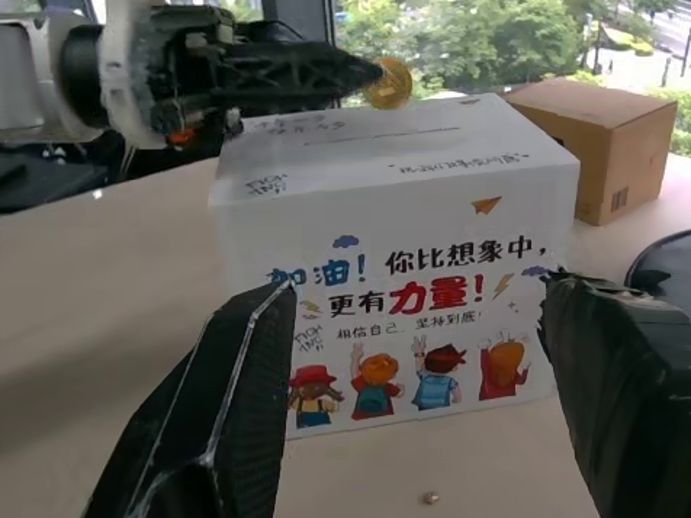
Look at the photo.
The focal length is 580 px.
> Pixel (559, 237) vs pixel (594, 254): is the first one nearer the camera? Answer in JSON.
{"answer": true}
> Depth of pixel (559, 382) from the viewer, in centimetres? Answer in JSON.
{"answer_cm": 9}
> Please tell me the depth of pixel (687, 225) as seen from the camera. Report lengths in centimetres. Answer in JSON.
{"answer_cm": 46}
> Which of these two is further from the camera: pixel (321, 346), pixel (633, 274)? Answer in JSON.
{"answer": "pixel (633, 274)"}
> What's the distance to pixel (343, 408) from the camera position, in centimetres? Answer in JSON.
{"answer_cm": 31}
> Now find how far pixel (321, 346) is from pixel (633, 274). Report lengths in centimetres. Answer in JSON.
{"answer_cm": 24}
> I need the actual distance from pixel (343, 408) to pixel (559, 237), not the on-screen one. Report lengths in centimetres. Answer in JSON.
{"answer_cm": 15}
